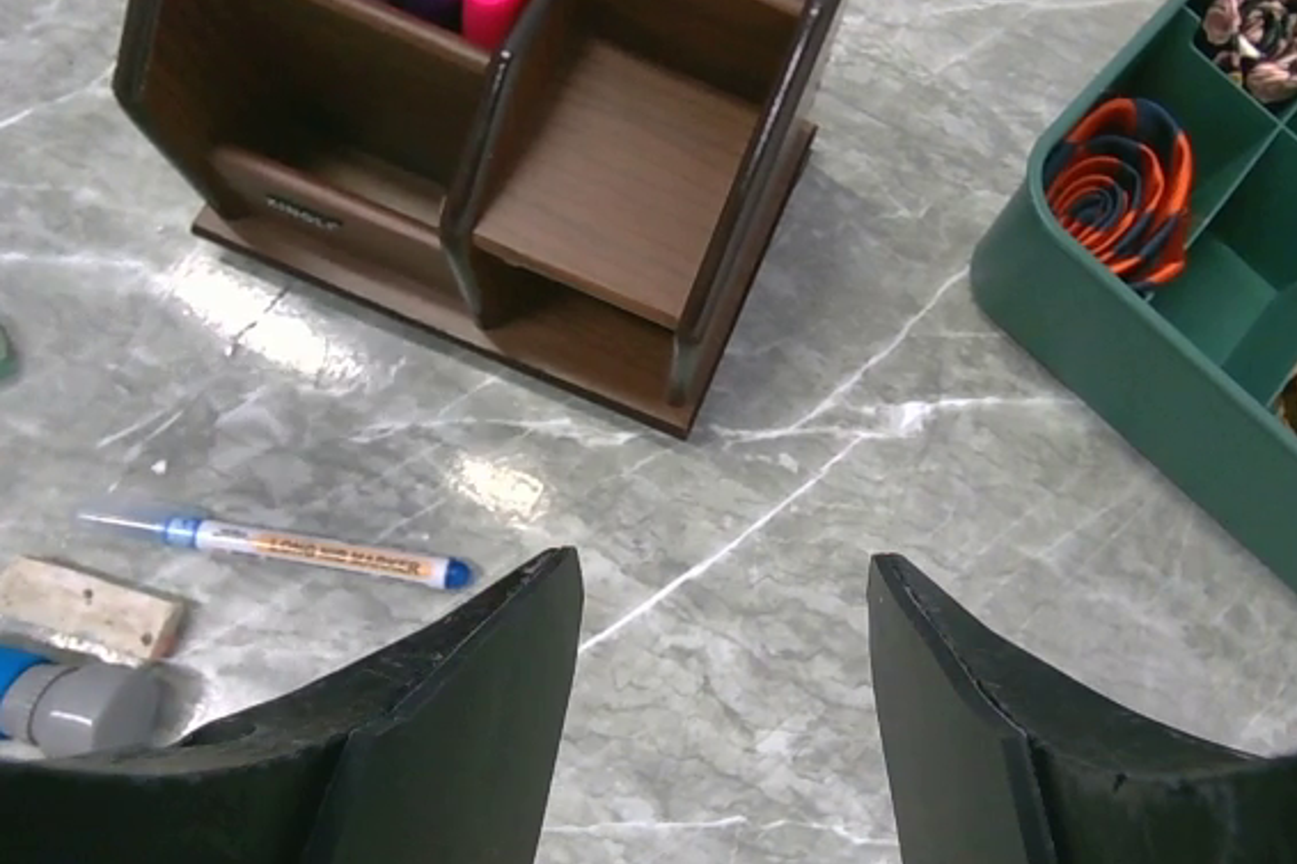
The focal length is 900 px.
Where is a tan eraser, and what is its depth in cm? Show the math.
Position in the image: (53, 597)
Edges: (79, 639), (98, 575)
Apparent size = sqrt((98 - 79)^2 + (639 - 575)^2) = 67 px
Real size: about 2.1 cm
Depth = focal length * real size / apparent size = 900 * 2.1 / 67 = 28.2 cm
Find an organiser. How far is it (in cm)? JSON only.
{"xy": [562, 200], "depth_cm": 27.3}
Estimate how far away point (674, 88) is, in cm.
28.7
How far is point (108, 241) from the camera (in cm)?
33.8
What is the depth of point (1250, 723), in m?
0.362
